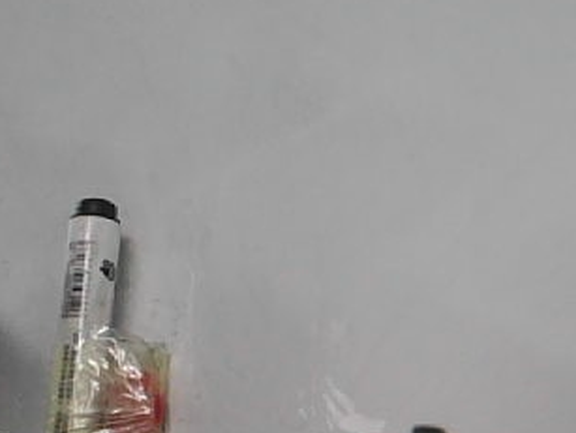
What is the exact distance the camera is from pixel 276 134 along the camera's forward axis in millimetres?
318

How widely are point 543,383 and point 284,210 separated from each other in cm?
10.8

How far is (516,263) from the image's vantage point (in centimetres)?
25.2

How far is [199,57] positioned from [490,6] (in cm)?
11.7

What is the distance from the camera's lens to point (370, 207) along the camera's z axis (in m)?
0.29

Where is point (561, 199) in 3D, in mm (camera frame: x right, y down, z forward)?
(76, -5, 250)

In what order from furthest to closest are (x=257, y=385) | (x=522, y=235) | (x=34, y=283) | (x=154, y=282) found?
(x=34, y=283) → (x=154, y=282) → (x=257, y=385) → (x=522, y=235)

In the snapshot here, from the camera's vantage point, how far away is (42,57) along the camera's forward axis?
0.40 m

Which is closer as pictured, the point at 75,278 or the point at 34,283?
the point at 75,278

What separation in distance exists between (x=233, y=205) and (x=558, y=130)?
0.380 ft

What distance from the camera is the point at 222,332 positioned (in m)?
0.31

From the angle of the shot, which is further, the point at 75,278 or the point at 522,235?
the point at 75,278

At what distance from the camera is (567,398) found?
0.23 metres

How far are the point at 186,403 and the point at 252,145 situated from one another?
0.09 metres

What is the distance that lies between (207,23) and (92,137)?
2.50 inches

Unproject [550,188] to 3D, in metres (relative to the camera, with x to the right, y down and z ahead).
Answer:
(0.074, -0.008, 0.253)

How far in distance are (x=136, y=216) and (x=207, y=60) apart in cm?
6.3

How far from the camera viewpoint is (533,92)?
26.6 centimetres

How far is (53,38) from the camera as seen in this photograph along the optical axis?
40.4cm

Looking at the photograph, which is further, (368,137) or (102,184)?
(102,184)

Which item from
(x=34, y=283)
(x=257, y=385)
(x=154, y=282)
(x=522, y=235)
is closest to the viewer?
(x=522, y=235)

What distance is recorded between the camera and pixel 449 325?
0.26m

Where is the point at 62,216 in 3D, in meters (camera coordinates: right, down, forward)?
(-0.085, 0.000, 0.367)
